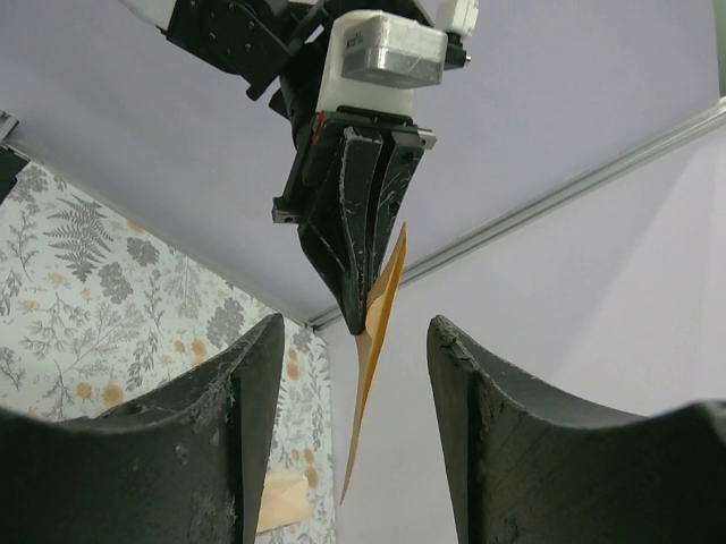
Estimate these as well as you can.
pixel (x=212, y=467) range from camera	0.078m
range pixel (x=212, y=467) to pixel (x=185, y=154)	0.764m
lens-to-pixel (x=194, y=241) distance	0.871m
